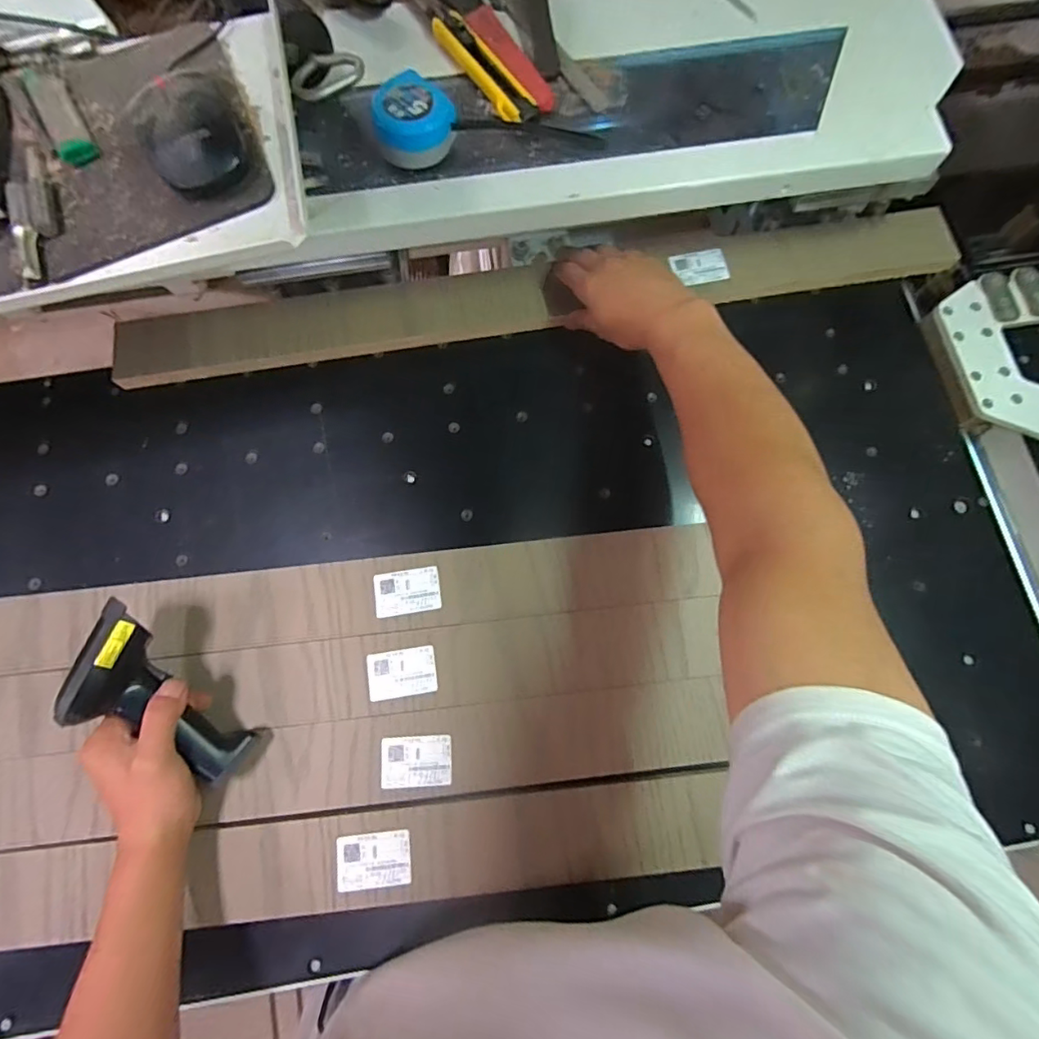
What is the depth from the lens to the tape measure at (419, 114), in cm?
45.3
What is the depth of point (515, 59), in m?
0.480
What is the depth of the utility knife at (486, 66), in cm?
47.8
